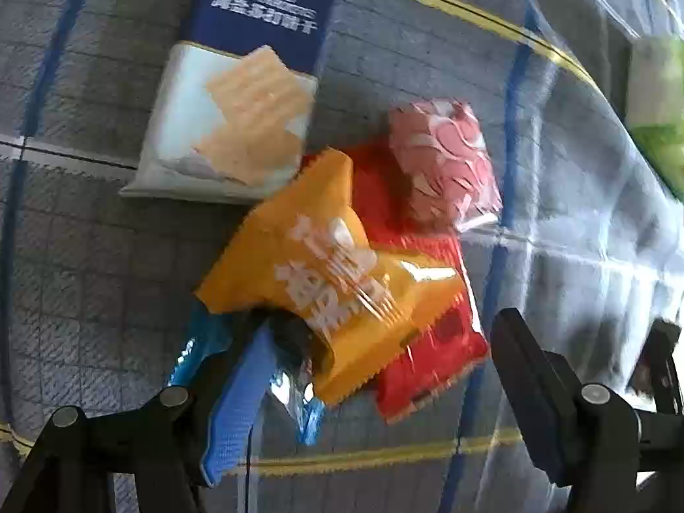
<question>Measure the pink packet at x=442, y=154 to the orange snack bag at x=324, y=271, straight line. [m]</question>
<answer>0.058 m</answer>
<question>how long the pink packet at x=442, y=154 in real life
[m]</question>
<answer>0.049 m</answer>
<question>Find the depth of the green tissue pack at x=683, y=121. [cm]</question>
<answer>22.6 cm</answer>
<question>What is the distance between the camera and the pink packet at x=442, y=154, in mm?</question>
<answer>137 mm</answer>
